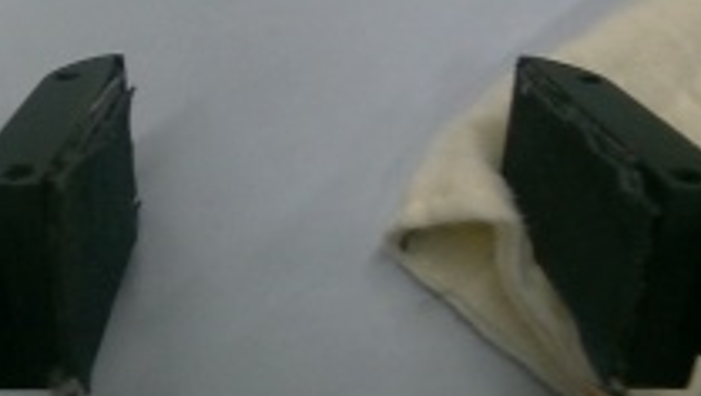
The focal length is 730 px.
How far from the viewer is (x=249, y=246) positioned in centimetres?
10.7

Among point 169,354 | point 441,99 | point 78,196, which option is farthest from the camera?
point 441,99

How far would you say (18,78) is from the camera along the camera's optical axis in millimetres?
112

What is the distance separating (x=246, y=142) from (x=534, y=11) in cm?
5.7

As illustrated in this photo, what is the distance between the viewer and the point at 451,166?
0.347ft

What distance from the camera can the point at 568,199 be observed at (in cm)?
8.5

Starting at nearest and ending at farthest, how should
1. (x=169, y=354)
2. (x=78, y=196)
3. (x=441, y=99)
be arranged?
(x=78, y=196) → (x=169, y=354) → (x=441, y=99)

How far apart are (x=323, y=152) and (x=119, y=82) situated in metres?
0.036

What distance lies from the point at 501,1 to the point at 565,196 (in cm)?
5.7

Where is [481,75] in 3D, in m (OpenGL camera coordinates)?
(0.022, 0.021, -0.124)

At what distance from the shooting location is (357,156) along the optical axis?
0.376 ft

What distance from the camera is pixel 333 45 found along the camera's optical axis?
12.2 centimetres

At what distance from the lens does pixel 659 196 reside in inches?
2.83

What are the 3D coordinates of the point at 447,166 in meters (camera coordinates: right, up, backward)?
(0.014, 0.005, -0.106)

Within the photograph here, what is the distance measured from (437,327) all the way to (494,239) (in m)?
0.016

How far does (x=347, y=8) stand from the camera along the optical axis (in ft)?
0.412

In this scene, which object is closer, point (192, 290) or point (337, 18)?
point (192, 290)

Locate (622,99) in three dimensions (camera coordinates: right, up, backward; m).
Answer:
(0.031, 0.011, -0.086)

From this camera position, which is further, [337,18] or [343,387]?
[337,18]

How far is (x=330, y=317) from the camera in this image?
4.11 inches

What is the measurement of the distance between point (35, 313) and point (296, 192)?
4.8 cm
